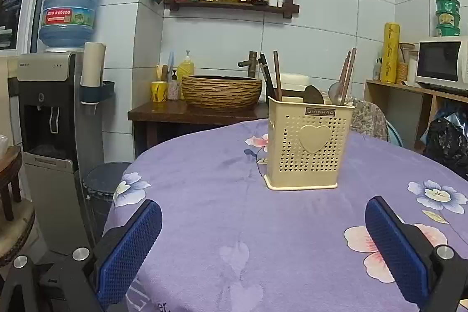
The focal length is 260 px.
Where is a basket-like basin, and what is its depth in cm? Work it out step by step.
Location: (206, 91)
Endpoints: (220, 109), (222, 76)
Apparent span = sqrt((222 - 220)^2 + (109 - 76)^2) = 33 px
True span ≈ 13.7 cm
Depth = focal length * true span / apparent span = 260 * 13.7 / 33 = 107.9 cm
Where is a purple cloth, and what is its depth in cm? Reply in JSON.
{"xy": [247, 267], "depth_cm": 24.5}
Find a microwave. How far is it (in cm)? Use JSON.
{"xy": [448, 61], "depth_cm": 91.0}
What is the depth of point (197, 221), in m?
0.319
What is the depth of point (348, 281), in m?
0.226
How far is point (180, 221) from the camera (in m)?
0.312
